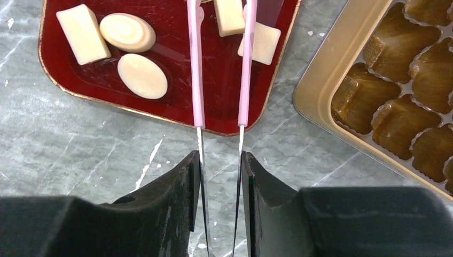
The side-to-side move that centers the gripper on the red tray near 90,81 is four inches left.
